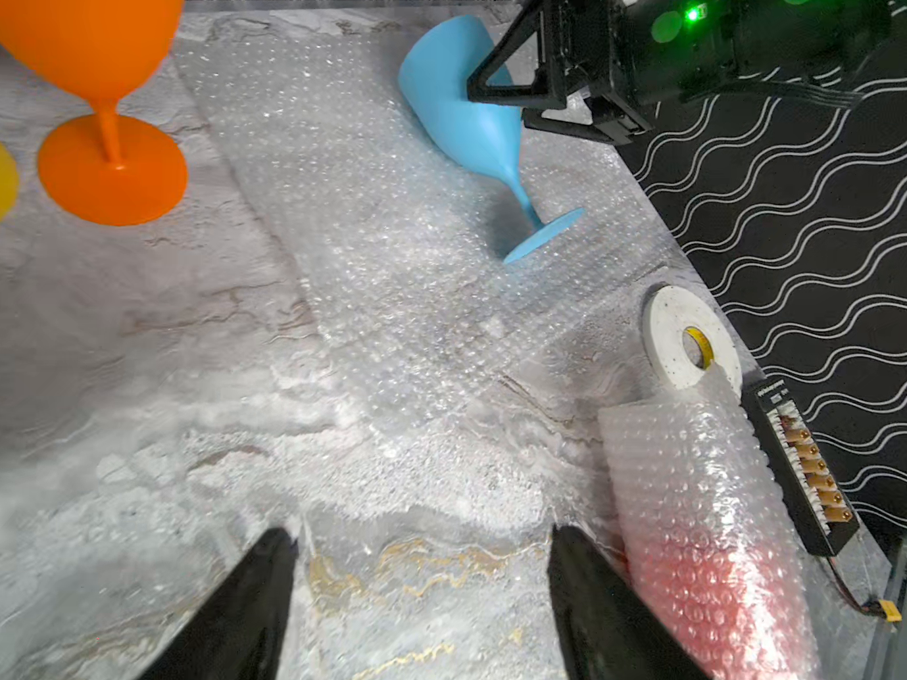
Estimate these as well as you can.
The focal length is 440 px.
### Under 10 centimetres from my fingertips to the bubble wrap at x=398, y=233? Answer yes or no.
No.

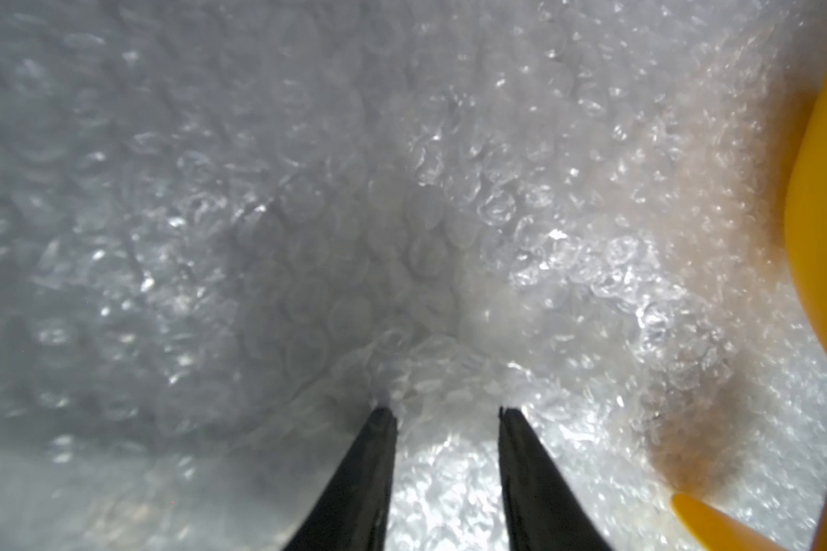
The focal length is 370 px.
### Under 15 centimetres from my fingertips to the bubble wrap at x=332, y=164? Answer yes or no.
Yes.

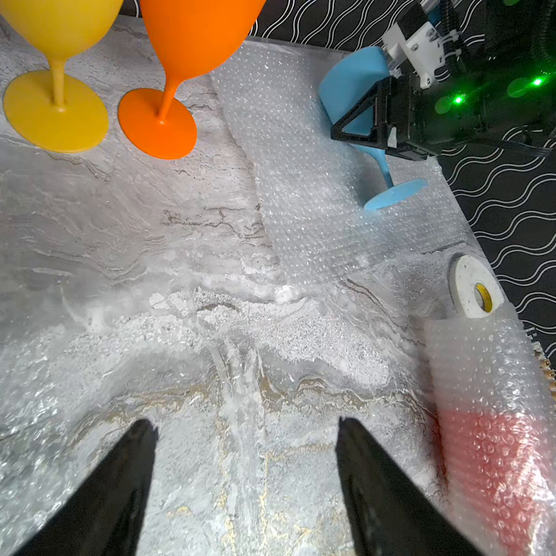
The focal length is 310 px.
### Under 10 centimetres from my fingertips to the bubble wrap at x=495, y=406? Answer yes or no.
No.

